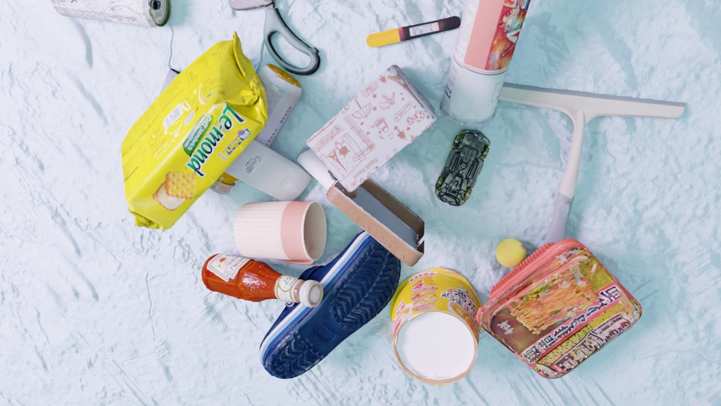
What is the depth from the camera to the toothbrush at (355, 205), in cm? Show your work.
Edges: (302, 150), (423, 252)
Real size across the line of sight ≈ 21.5 cm
Size in pixels = √((423 - 302)² + (252 - 150)²) = 158 px
Focal length ≈ 520 px
Depth = focal length · real size / size in pixels = 520 · 21.5 / 158 = 70.8 cm
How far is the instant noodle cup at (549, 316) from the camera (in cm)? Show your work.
Edges: (509, 350), (602, 263)
Real size across the line of sight ≈ 16.8 cm
Size in pixels = √((602 - 509)² + (350 - 263)²) = 127 px
Depth = focal length · real size / size in pixels = 520 · 16.8 / 127 = 68.8 cm
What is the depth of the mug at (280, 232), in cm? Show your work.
Edges: (233, 230), (327, 230)
Real size across the line of sight ≈ 13.2 cm
Size in pixels = 327 - 233 = 94 px
Depth = focal length · real size / size in pixels = 520 · 13.2 / 94 = 73.0 cm
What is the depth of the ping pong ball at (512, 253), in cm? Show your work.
Edges: (495, 252), (526, 252)
Real size across the line of sight ≈ 4.3 cm
Size in pixels = 526 - 495 = 31 px
Depth = focal length · real size / size in pixels = 520 · 4.3 / 31 = 72.1 cm
